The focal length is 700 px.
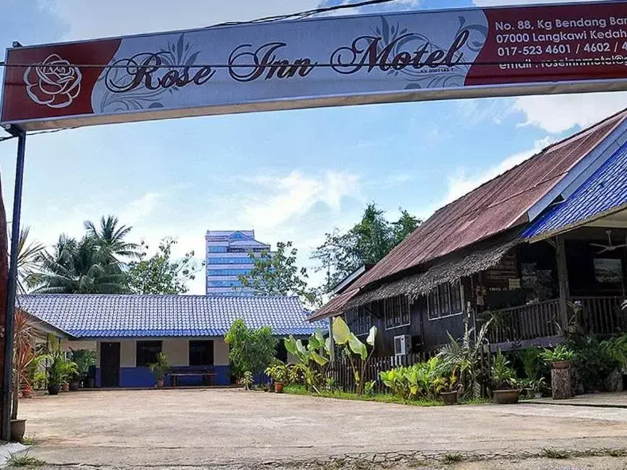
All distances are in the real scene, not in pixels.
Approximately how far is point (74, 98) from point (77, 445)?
10.7 feet

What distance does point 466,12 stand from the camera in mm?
6830

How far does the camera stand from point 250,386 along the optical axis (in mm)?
24393

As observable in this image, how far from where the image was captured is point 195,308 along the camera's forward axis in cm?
3114

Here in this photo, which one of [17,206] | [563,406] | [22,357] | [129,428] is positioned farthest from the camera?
[22,357]

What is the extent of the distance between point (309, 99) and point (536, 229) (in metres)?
6.36

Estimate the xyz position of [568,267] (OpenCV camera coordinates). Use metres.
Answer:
(5.08, 0.64, 13.83)

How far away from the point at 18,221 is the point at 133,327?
21890 millimetres

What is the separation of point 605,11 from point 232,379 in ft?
79.8

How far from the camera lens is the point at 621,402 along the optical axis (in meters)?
9.35

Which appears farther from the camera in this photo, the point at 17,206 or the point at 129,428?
the point at 129,428

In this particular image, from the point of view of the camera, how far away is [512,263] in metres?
13.9

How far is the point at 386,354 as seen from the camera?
64.6ft

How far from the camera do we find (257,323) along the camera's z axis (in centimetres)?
2983

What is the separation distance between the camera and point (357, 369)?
17189 millimetres

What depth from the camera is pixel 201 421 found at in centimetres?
891

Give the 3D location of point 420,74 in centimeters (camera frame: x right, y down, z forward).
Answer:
(104, -156, 677)

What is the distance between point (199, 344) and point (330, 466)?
83.1 ft

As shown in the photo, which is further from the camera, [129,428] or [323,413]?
[323,413]

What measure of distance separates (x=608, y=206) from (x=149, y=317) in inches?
888

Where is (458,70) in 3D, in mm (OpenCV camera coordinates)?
(1401, -1597, 6764)

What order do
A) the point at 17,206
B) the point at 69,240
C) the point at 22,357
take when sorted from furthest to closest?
the point at 69,240 → the point at 22,357 → the point at 17,206
